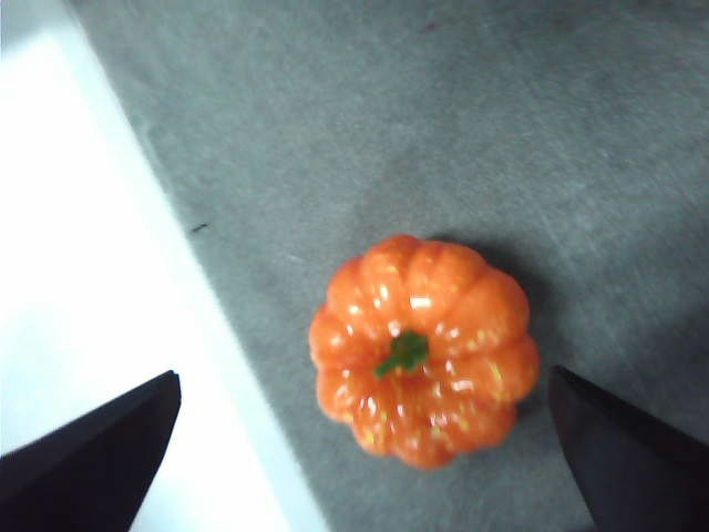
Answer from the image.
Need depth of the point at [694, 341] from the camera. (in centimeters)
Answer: 19.1 cm
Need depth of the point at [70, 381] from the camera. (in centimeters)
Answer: 26.0 cm
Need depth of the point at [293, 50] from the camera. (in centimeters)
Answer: 23.0 cm
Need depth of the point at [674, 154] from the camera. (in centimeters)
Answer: 19.2 cm
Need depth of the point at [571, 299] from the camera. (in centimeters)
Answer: 20.1 cm
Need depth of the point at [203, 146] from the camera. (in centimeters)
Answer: 24.1 cm
